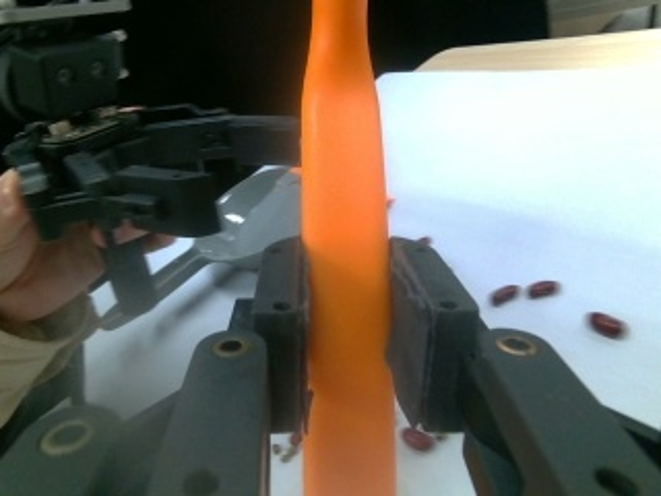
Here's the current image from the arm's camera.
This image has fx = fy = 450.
Prompt: Which of these two is further from the camera: point column 631, row 319, point column 100, row 435?
Response: point column 631, row 319

Prompt: Which of these two is further from the camera: point column 622, row 48, point column 478, row 364?
Response: point column 622, row 48

Prompt: How far is point column 608, row 232 from me, looking through this camera? [cm]
Response: 25

Prompt: Guess how far point column 606, row 178 is from the lens. [cm]
Response: 28

